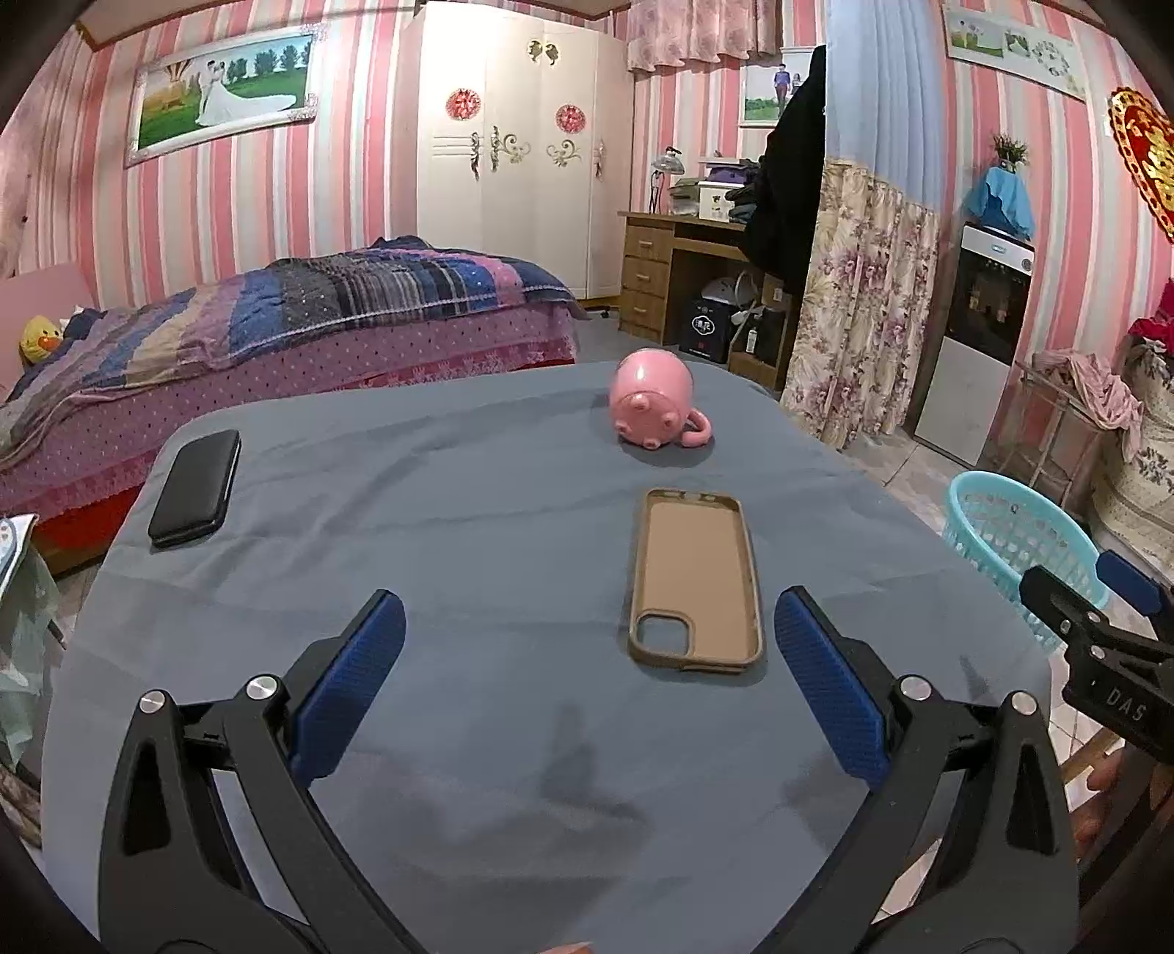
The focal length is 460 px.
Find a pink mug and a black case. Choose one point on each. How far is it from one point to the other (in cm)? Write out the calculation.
Pink mug: pixel (650, 402), depth: about 38.2 cm
Black case: pixel (202, 461), depth: about 31.7 cm
Gap across the image: about 42.5 cm
Depth gap = 38.2 - 31.7 = 6.5 cm
Straight-line distance = sqrt(gap across the image^2 + depth gap^2) = sqrt(42.5^2 + 6.5^2) = 43.0 cm
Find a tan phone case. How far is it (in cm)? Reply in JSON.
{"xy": [695, 561], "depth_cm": 28.4}
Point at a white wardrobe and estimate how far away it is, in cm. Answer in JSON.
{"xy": [523, 120], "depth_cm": 217.2}
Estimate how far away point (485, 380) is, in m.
0.504
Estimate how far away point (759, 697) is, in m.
0.201
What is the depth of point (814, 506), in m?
0.343
